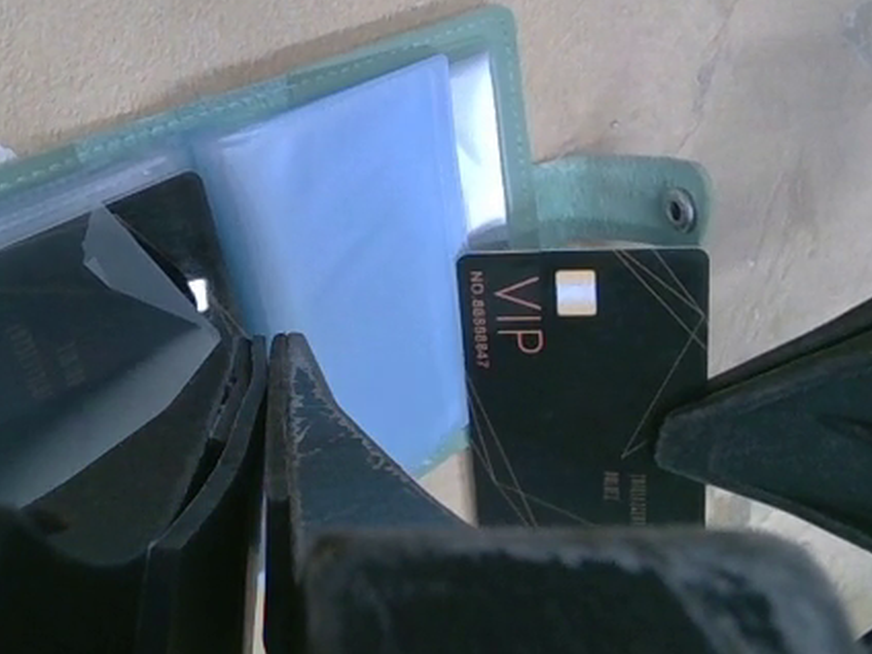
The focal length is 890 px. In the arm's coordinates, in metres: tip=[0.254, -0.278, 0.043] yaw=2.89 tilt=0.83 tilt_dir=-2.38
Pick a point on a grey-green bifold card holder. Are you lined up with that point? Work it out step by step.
Grey-green bifold card holder: at (260, 212)
Where the gripper would land if lowered straight down: (208, 319)
Gap right in the image ≈ 0.010 m
Gap up in the image ≈ 0.020 m
Image right, in the arm's axes = (cos(yaw), sin(yaw)) = (cos(2.89), sin(2.89)) = (-0.969, 0.249)
Image up, in the arm's axes = (-sin(yaw), cos(yaw)) = (-0.249, -0.969)
Move = gap right * image right + gap up * image up = 0.010 * (-0.969, 0.249) + 0.020 * (-0.249, -0.969) = (-0.015, -0.017) m
Goal = tip + move = (0.254, -0.278) + (-0.015, -0.017) = (0.239, -0.295) m
Length of the move = sqrt((-0.015)^2 + (-0.017)^2) = 0.023 m
Lined up (within 0.02 m)? 0.023 >= 0.02, so no
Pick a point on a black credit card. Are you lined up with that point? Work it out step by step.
Black credit card: at (580, 315)
Where the gripper would land if lowered straight down: (208, 319)
Gap right in the image ≈ 0.085 m
Gap up in the image ≈ -0.008 m
Image right, in the arm's axes = (cos(yaw), sin(yaw)) = (cos(2.89), sin(2.89)) = (-0.969, 0.249)
Image up, in the arm's axes = (-sin(yaw), cos(yaw)) = (-0.249, -0.969)
Move = gap right * image right + gap up * image up = 0.085 * (-0.969, 0.249) + (-0.008) * (-0.249, -0.969) = (-0.080, 0.029) m
Goal = tip + move = (0.254, -0.278) + (-0.080, 0.029) = (0.174, -0.249) m
Length of the move = sqrt((-0.080)^2 + 0.029^2) = 0.085 m
Lined up (within 0.02 m)? 0.085 >= 0.02, so no
